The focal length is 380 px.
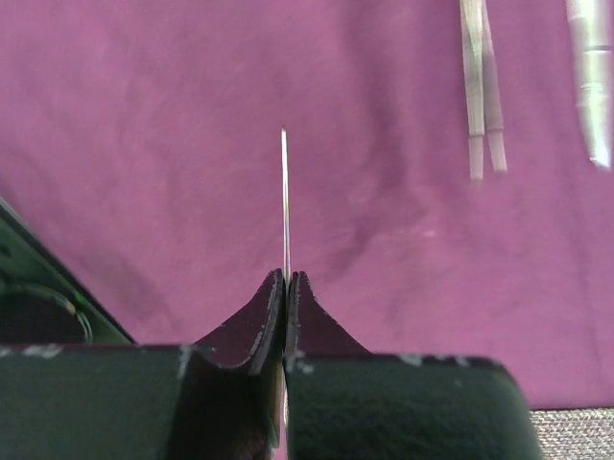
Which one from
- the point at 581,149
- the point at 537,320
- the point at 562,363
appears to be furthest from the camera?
the point at 562,363

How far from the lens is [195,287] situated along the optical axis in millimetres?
246

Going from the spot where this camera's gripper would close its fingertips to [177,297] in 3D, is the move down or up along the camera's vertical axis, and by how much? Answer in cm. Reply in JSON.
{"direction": "down", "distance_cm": 2.5}

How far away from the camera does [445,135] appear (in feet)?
0.637

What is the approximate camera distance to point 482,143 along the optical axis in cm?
19.7

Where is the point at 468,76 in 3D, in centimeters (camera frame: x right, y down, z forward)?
(7.8, -7.6, 17.9)

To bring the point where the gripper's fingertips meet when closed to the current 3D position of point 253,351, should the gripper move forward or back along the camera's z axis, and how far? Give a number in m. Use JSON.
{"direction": "back", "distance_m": 0.077}

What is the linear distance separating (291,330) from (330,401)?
58mm

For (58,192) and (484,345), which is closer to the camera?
(58,192)

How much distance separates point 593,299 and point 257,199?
0.238 meters

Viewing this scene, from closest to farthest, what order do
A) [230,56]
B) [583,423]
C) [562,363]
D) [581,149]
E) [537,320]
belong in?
1. [230,56]
2. [581,149]
3. [537,320]
4. [562,363]
5. [583,423]

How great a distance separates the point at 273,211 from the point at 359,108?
0.239 ft

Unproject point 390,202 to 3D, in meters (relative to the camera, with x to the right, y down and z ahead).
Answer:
(0.049, -0.018, 0.214)

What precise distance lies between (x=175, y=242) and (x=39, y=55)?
0.113 metres

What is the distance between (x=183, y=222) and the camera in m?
0.220

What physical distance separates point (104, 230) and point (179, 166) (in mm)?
66

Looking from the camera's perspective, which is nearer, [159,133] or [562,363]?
[159,133]

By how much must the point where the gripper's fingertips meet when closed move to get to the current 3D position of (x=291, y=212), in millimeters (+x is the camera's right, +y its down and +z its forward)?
(-3, -30, 68)

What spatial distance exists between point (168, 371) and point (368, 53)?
0.575 feet

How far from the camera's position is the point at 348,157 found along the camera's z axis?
20.0cm

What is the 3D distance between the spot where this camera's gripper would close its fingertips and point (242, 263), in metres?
0.093

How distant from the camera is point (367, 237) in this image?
0.226 metres

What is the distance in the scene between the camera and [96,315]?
25.1 cm

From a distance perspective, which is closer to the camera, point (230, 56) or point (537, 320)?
point (230, 56)

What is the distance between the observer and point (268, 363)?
0.039 meters

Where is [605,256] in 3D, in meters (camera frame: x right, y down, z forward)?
(0.192, 0.014, 0.238)

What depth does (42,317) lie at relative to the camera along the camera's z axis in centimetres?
21.8
